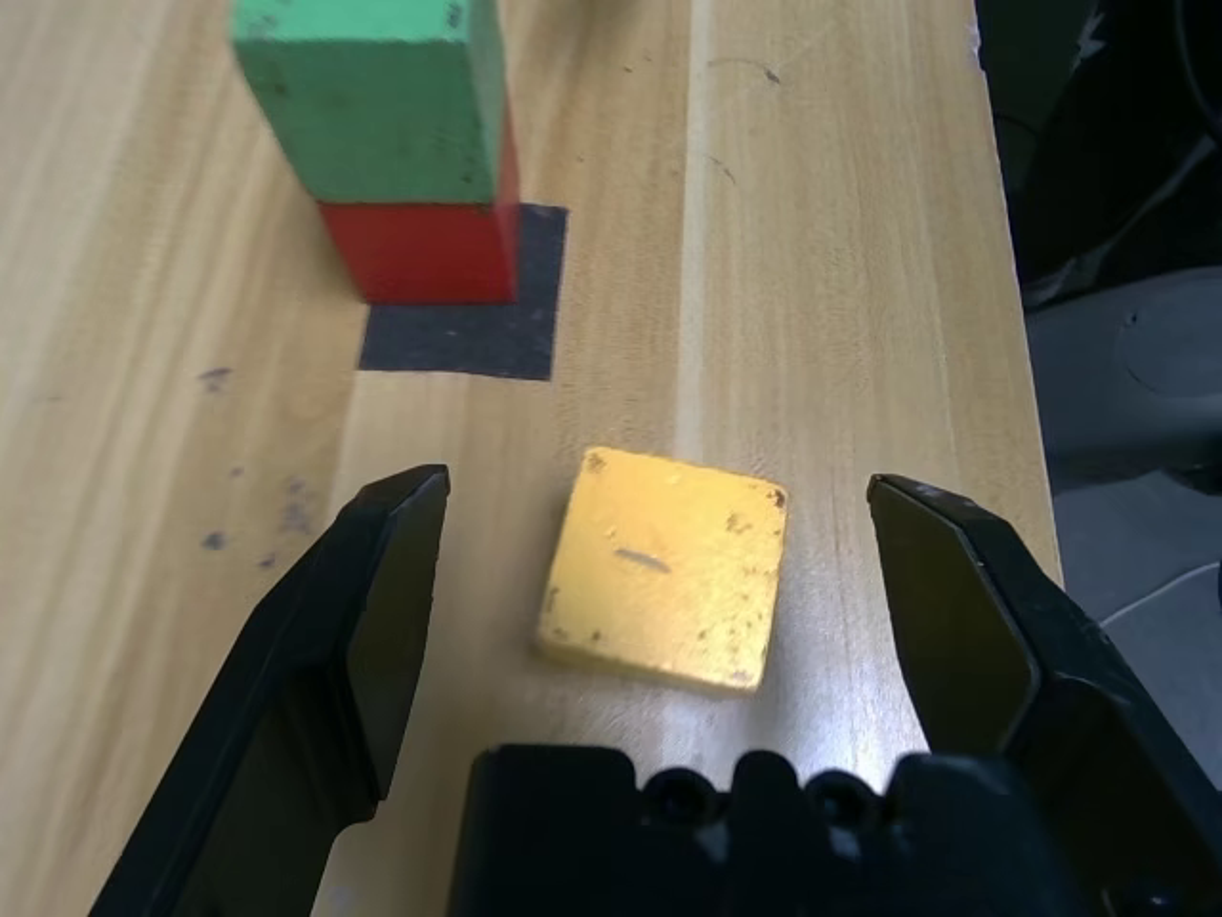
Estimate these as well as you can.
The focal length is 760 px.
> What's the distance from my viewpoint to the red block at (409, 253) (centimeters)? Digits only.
17.6
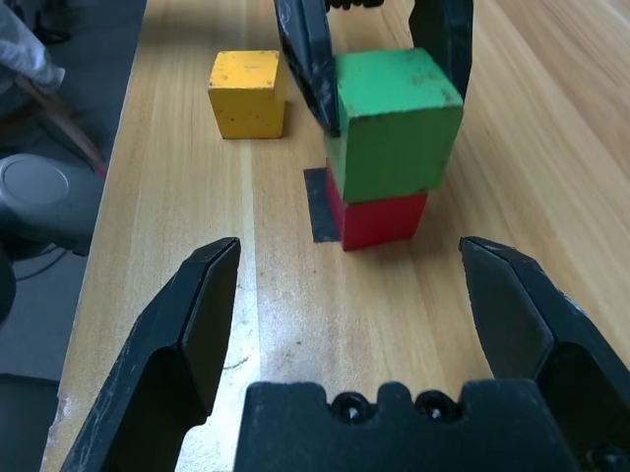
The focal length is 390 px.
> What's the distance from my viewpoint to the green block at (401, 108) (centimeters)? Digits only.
12.6
